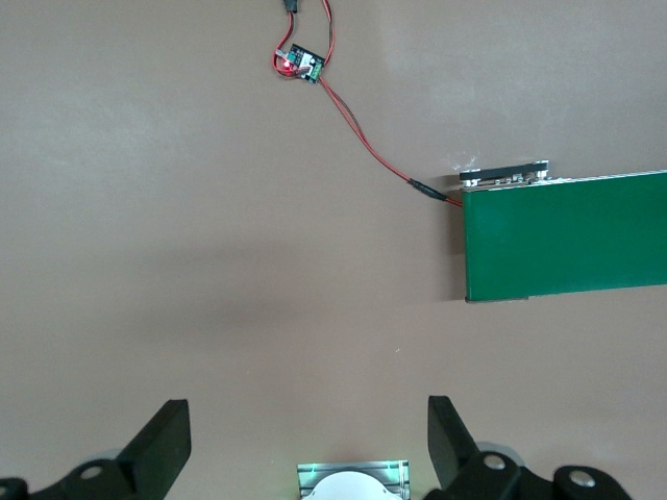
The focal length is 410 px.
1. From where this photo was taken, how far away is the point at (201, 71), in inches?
22.0 in.
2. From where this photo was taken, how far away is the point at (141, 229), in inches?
24.4 in.
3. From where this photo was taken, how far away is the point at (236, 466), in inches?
28.2 in.
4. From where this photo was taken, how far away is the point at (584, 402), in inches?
25.6 in.
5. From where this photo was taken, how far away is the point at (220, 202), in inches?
23.7 in.
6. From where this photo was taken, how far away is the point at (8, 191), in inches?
24.2 in.
